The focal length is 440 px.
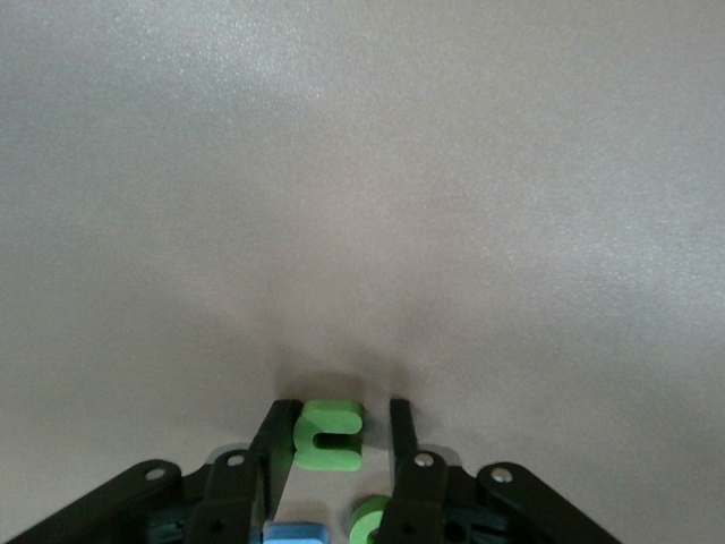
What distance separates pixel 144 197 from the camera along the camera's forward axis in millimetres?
144

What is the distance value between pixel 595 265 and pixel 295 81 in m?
0.112

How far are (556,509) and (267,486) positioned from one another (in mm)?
77

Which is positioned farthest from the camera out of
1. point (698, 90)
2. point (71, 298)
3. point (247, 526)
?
point (71, 298)

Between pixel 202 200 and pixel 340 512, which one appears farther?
pixel 340 512

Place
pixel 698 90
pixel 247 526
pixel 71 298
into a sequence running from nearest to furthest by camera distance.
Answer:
pixel 247 526, pixel 698 90, pixel 71 298

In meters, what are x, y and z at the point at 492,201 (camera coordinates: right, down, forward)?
(0.040, -0.024, 0.139)

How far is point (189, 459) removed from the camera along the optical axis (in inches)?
6.41

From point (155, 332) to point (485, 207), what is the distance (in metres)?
0.120

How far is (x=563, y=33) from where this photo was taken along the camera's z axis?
128 millimetres

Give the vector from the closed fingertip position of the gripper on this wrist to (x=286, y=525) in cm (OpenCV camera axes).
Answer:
(-2.0, 3.3, 0.2)

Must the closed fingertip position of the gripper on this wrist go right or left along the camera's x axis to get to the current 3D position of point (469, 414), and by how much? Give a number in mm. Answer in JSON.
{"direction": "right", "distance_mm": 47}

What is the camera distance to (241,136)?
0.454ft

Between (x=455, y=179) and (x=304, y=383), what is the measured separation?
86 mm

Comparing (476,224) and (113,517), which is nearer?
(113,517)

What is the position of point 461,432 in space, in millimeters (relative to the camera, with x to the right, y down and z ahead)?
(34, 55, 156)

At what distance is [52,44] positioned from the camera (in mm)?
135

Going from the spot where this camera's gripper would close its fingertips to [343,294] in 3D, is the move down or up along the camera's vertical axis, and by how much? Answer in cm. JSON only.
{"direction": "up", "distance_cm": 5.6}

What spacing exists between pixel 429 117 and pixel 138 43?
0.093m

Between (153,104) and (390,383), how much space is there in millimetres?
120

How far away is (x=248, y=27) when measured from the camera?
13.2cm

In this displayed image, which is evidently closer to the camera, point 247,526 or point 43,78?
point 247,526

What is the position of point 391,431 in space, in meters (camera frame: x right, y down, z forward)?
(0.008, 0.049, 0.141)

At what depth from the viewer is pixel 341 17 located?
13.0 centimetres

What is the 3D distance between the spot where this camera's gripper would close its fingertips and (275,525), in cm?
4.1

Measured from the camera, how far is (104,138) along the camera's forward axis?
0.140 meters

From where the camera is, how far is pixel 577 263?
14.2cm
